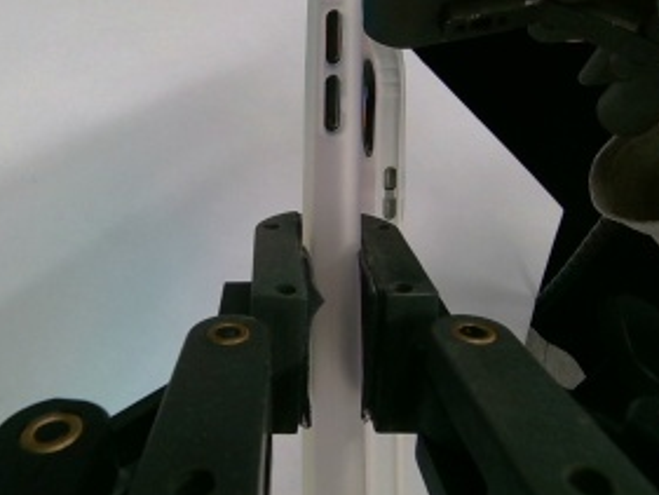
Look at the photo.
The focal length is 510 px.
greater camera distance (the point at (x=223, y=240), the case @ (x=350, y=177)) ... The point at (x=223, y=240).
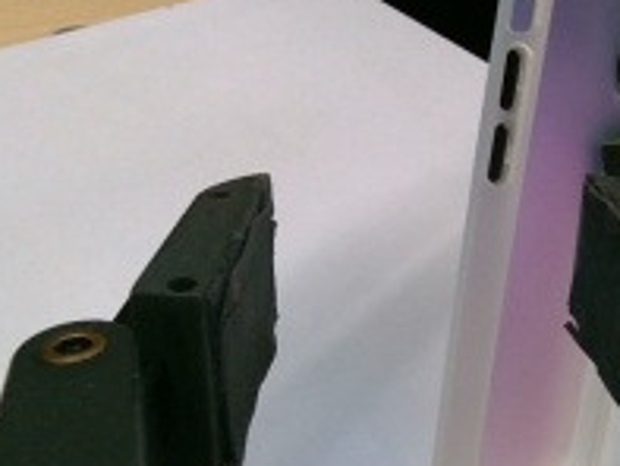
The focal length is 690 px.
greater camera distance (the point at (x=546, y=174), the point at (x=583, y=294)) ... The point at (x=546, y=174).
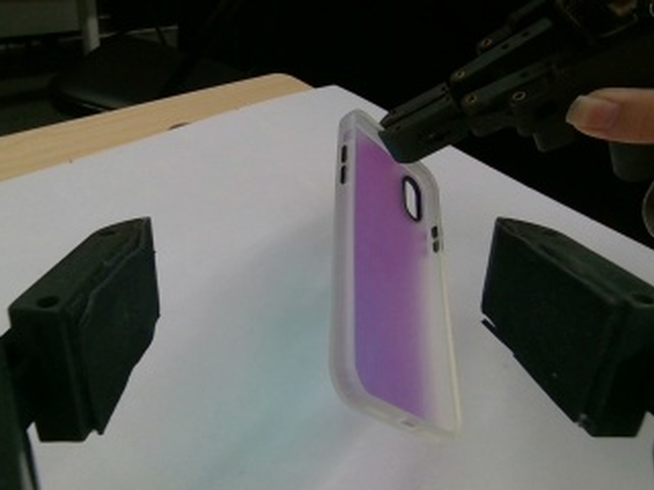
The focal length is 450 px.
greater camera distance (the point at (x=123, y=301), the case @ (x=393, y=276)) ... The case @ (x=393, y=276).
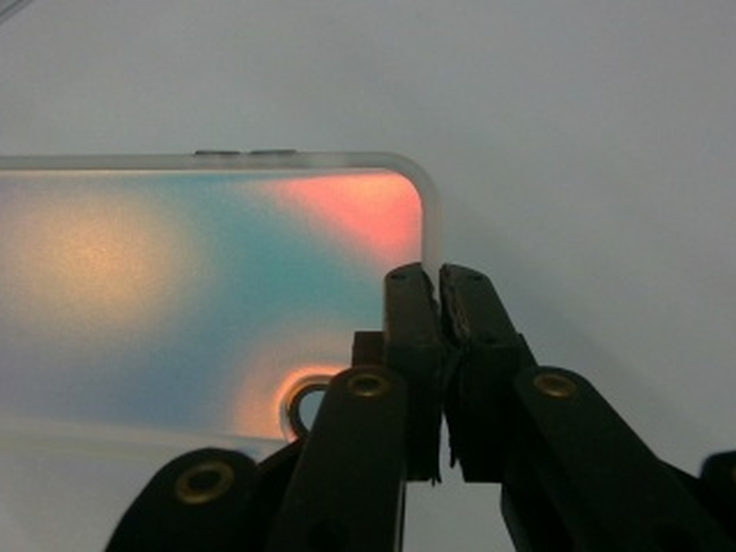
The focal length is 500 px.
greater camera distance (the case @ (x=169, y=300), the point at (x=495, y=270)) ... The point at (x=495, y=270).
